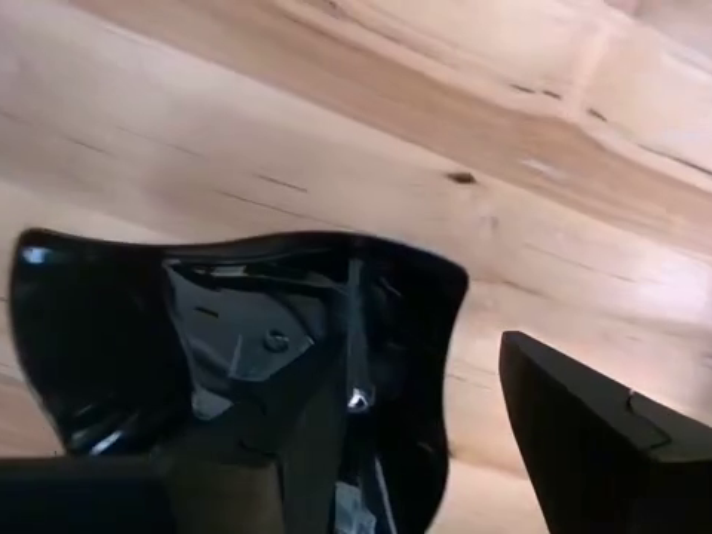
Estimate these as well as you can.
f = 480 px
The spot at (x=641, y=129) appears at a camera distance of 11 centimetres.
Measured from the camera, the spot at (x=337, y=107) is 11 centimetres away.
The picture puts the spot at (x=244, y=206) at a depth of 12 centimetres.
Looking through the camera, the spot at (x=168, y=328) is about 13 centimetres away.
The camera depth at the spot at (x=261, y=94) is 11 centimetres.
